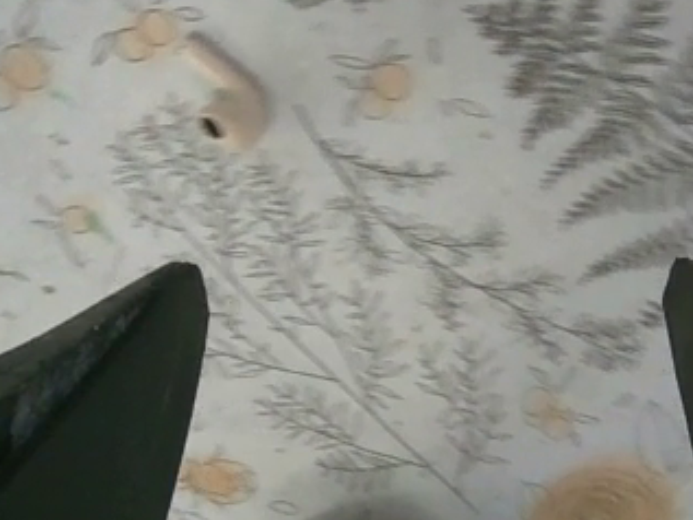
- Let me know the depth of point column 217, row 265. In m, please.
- around 0.269 meters
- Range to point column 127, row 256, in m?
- around 0.269 meters
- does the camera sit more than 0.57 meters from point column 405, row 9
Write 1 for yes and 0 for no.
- 0
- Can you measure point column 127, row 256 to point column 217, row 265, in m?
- around 0.025 meters
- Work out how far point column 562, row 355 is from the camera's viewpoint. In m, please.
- around 0.273 meters
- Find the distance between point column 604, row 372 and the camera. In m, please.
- around 0.274 meters
